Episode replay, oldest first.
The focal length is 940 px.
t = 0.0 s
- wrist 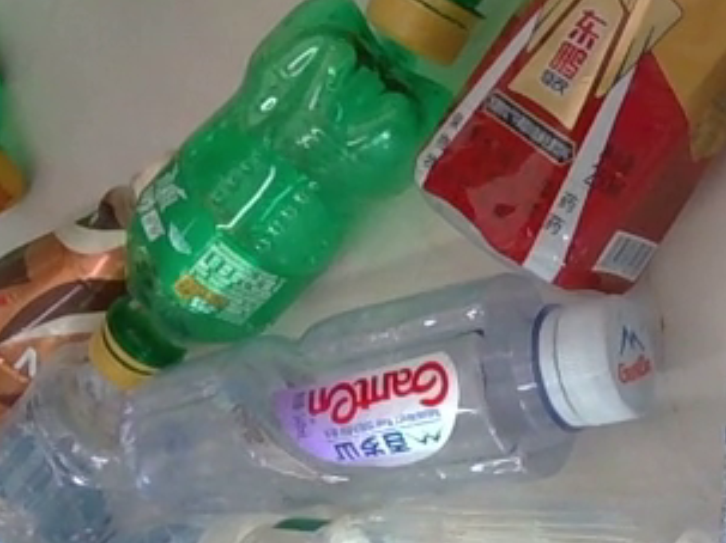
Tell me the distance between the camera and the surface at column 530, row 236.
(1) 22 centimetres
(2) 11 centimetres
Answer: (1)
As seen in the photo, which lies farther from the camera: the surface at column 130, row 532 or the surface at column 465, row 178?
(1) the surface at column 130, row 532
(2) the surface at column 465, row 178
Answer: (1)
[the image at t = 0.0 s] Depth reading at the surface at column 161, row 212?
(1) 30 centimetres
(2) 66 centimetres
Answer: (1)
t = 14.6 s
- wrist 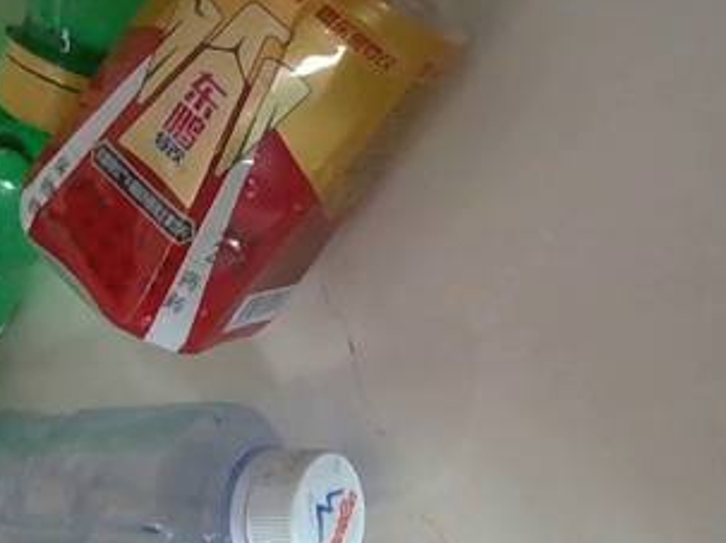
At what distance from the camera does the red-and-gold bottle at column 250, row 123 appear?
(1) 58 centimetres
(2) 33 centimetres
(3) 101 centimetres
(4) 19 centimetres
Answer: (4)
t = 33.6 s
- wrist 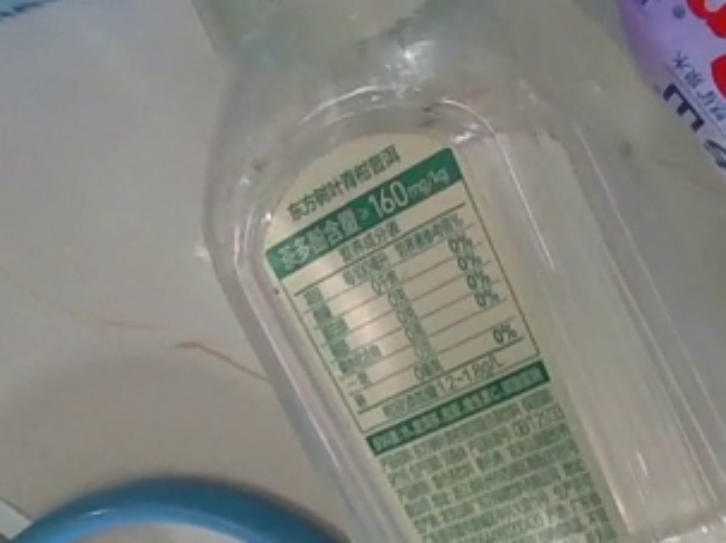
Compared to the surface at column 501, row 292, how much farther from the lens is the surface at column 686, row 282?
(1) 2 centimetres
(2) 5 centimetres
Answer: (2)
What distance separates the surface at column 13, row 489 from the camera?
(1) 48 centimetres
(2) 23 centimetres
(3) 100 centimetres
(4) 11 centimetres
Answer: (2)
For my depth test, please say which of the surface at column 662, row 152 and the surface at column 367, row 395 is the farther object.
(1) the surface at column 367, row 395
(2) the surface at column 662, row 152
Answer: (2)
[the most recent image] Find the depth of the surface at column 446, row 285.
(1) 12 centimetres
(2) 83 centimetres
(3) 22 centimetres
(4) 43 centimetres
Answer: (1)
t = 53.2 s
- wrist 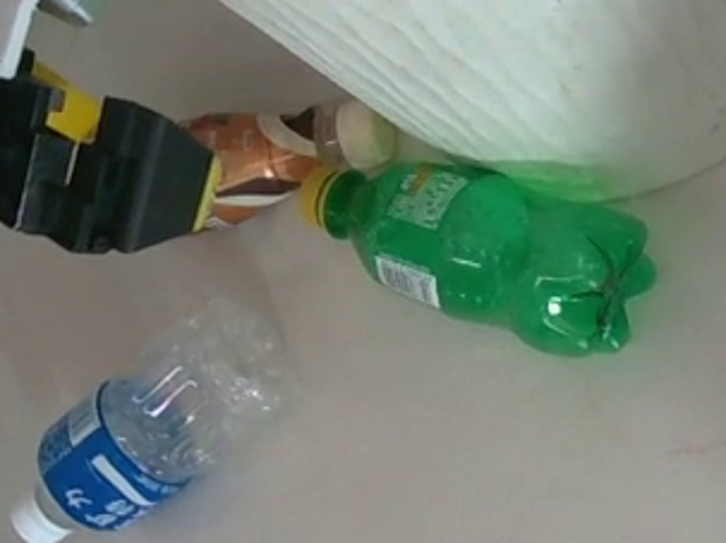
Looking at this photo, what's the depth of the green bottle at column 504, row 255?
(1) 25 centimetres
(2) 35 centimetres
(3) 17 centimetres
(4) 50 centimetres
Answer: (2)
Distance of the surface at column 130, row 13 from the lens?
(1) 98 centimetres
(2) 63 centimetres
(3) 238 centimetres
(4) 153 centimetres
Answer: (2)
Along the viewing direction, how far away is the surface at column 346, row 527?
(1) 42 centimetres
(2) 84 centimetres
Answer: (1)
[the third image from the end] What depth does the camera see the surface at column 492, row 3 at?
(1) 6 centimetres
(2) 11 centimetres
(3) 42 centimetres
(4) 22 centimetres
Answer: (4)
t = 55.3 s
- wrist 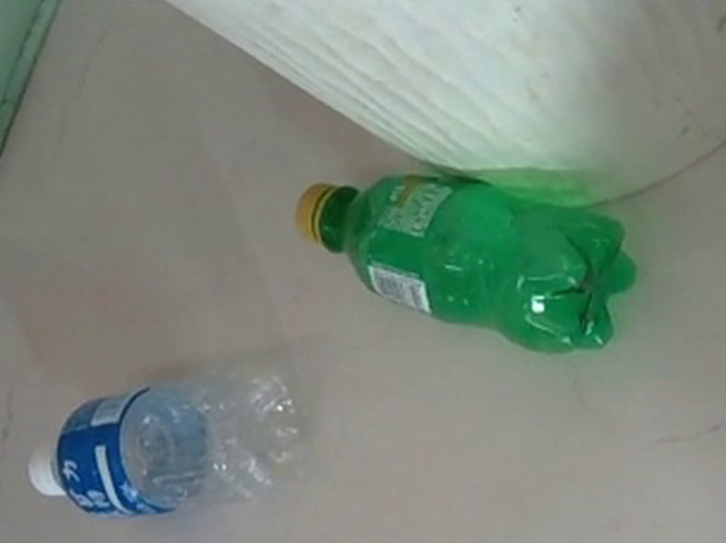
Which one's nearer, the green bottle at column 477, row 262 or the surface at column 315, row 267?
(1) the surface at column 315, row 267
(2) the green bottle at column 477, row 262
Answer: (2)
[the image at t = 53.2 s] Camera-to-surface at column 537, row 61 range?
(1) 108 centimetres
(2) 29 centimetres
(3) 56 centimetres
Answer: (2)
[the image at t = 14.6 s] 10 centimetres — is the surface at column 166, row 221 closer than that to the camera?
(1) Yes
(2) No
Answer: (2)
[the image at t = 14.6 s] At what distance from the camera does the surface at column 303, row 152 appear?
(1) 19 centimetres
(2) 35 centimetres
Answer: (1)
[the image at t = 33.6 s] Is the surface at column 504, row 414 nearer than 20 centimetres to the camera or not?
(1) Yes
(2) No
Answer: (1)
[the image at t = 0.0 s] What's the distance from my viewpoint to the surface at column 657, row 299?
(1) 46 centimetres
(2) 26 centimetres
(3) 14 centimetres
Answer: (2)
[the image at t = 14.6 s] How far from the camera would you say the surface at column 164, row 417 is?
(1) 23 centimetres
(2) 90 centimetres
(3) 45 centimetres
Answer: (1)
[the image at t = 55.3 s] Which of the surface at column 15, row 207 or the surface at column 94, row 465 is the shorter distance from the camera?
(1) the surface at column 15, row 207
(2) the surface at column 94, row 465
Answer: (2)
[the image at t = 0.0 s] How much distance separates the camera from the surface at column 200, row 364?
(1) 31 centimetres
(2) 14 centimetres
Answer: (1)
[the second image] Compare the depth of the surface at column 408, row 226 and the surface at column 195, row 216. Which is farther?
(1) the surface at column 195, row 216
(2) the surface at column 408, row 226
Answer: (2)
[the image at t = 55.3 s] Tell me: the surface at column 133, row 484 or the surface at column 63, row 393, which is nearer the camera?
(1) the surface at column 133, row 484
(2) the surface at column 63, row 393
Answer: (1)
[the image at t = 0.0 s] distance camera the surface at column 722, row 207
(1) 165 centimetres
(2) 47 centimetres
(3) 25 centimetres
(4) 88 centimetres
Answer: (3)
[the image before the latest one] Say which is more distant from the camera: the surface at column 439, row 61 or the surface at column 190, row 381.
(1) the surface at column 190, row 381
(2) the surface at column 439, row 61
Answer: (1)
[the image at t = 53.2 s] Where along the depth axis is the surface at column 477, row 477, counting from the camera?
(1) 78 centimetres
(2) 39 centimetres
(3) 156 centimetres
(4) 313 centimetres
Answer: (2)
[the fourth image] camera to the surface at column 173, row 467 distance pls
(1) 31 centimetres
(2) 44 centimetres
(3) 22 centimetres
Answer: (2)
